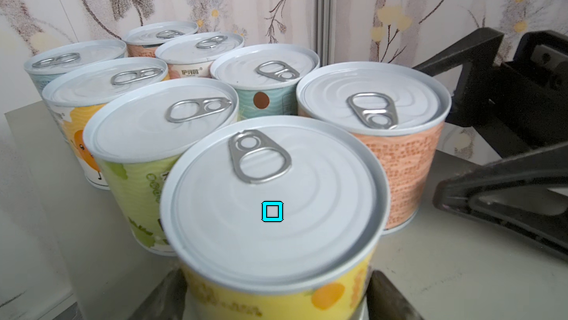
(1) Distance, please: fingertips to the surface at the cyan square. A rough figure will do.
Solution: approx. 0.03 metres
